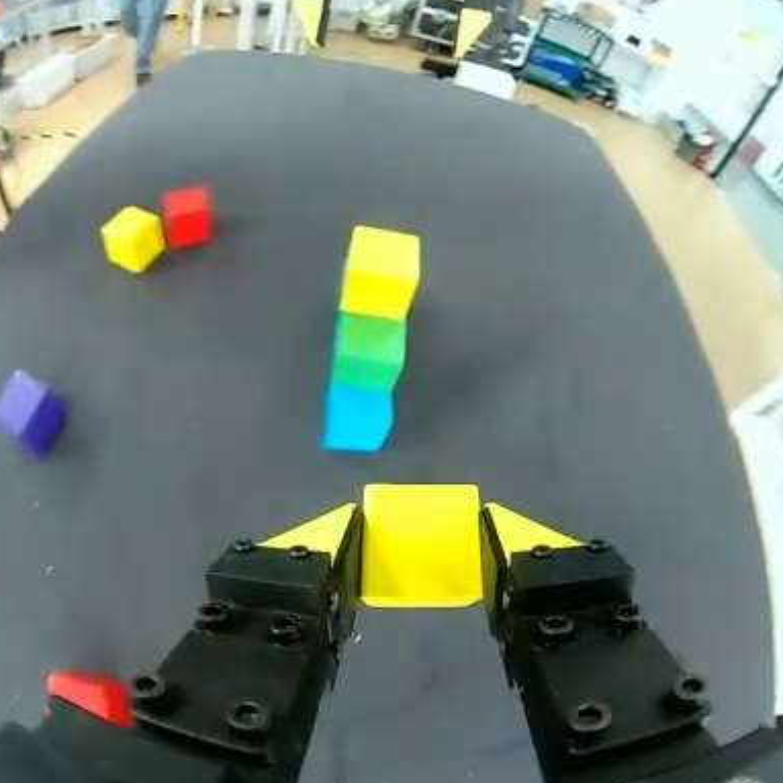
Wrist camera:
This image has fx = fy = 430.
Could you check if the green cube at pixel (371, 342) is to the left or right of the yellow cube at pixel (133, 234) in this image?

Right.

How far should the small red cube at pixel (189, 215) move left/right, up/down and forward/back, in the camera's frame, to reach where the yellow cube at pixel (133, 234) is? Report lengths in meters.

0.027 metres to the left, 0.017 metres down and 0.028 metres back.

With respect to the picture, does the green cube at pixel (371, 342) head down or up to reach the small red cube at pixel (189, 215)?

Up.

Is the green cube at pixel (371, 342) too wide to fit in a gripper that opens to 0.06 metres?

Nope.

